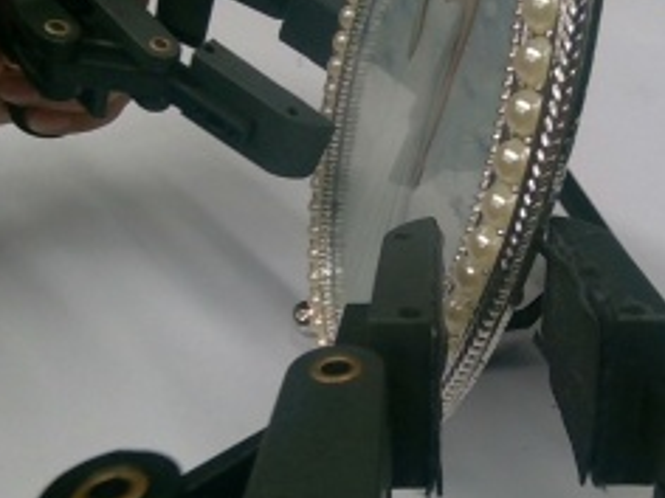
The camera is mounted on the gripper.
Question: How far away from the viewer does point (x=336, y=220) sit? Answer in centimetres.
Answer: ~20.5 centimetres.

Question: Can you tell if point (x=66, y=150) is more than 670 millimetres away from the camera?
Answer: No.

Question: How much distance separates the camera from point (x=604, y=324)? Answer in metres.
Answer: ~0.070 metres.

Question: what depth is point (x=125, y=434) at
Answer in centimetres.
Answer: ~20.8 centimetres.

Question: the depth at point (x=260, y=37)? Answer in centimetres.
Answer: ~41.0 centimetres.

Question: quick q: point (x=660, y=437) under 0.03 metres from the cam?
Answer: No.

